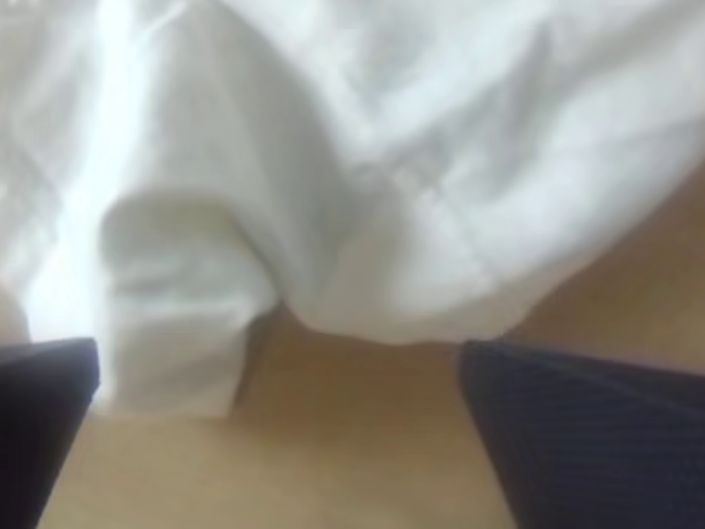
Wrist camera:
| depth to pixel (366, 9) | 12.9 centimeters |
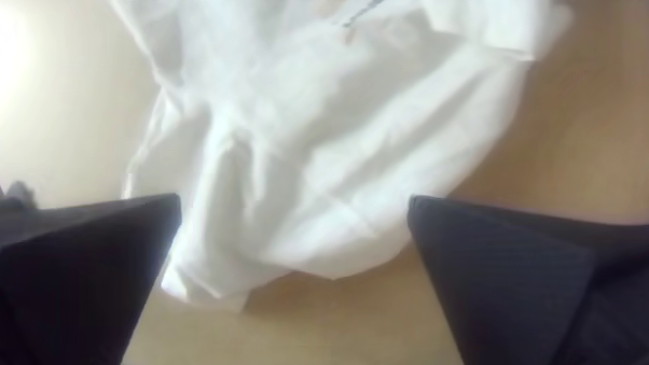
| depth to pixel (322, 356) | 25.9 centimeters |
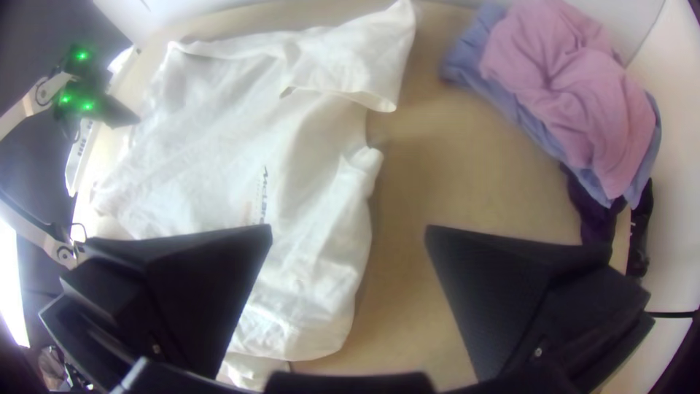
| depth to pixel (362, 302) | 22.2 centimeters |
